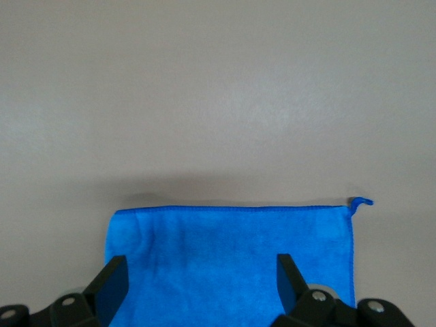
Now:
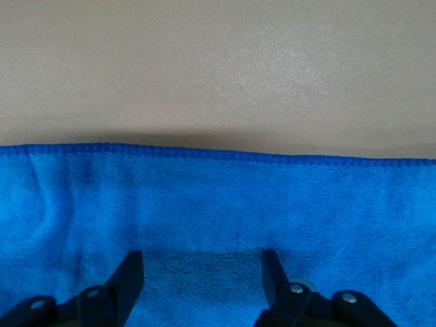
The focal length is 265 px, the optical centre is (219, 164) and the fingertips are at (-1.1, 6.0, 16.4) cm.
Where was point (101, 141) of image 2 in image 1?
[168, 204]
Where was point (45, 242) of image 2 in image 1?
[141, 255]
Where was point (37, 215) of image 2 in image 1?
[137, 242]
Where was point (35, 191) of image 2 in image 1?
[137, 230]
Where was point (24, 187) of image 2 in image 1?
[133, 228]
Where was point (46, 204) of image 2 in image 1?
[142, 236]
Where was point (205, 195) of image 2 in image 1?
[217, 228]
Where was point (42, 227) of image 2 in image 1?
[139, 247]
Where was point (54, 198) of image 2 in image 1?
[146, 233]
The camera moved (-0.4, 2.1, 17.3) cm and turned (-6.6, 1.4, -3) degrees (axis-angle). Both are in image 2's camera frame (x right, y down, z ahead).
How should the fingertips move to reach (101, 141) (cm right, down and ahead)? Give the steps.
In image 1: (168, 204)
Lens distortion: small
With the camera's turn undone = (168, 204) rotated by (6.6, -1.4, 3) degrees = (161, 170)
Disparity in x = 161 - 101 = 60 px
Pixels from centre = 161 - 219 = -58 px
Depth = (focal length · move right - pixels from centre · move ahead) / disparity = (265 · (-0.4) - (-58) · 17.3) / 60 = (-106 - (-1003.4)) / 60 = 897.4 / 60 = 15.0 cm
Right of the camera = (x - centre x) · depth / focal length = (101 - 219) · 15.0 / 265 = -6.7 cm
Down from the camera = (y - centre y) · depth / focal length = (141 - 164) · 15.0 / 265 = -1.3 cm
Offset = (right, down, depth) - fingertips = (-6.7, -1.3, 15.0) - (-1.1, 6.0, 16.4) = (-5.6, -7.3, -1.4) cm
Between the fingers? no
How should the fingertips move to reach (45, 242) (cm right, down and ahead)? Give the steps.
In image 1: (141, 255)
Lens distortion: small
With the camera's turn undone = (141, 255) rotated by (6.6, -1.4, 3) degrees = (133, 218)
Disparity in x = 133 - 45 = 88 px
Pixels from centre = 133 - 219 = -86 px
Depth = (focal length · move right - pixels from centre · move ahead) / disparity = (265 · (-0.4) - (-86) · 17.3) / 88 = (-106 - (-1487.8)) / 88 = 1381.8 / 88 = 15.7 cm
Right of the camera ≈ -10.5 cm
Down from the camera ≈ 4.7 cm
Offset = (right, down, depth) - fingertips = (-10.5, 4.7, 15.7) - (-1.1, 6.0, 16.4) = (-9.4, -1.3, -0.7) cm
Between the fingers? no
